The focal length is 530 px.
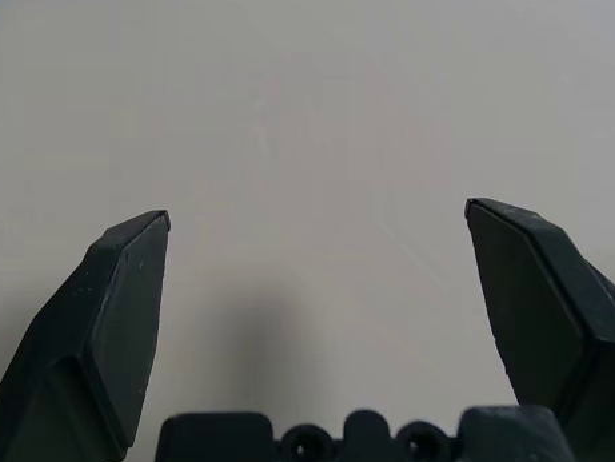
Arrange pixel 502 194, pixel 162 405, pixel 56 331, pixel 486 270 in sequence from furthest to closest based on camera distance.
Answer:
pixel 502 194 → pixel 162 405 → pixel 486 270 → pixel 56 331

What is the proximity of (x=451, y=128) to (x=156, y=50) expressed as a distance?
175mm

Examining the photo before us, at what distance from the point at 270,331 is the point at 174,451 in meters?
0.126

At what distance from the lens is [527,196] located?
23.2cm

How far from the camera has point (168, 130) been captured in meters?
0.256

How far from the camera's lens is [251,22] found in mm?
324

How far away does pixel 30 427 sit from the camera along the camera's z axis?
69mm

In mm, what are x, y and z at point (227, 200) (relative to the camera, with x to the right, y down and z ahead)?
(-35, -13, 227)

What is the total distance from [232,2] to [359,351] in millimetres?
259

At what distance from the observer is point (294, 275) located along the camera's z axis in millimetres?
203

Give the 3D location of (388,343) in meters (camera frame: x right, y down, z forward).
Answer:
(0.028, 0.039, 0.186)

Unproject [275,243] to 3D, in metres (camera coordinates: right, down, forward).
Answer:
(-0.013, 0.005, 0.213)

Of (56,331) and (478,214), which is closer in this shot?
(56,331)

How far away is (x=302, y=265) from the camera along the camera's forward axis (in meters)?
0.206

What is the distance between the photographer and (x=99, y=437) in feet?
0.281

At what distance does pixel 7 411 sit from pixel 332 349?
127mm

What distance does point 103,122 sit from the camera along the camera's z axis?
0.259 m

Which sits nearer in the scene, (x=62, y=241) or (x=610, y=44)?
(x=62, y=241)

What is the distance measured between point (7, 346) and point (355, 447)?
0.163 metres

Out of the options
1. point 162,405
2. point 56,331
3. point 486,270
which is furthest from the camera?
point 162,405

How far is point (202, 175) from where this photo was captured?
236 millimetres

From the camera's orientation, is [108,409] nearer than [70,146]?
Yes

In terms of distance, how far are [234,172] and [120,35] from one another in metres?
0.146
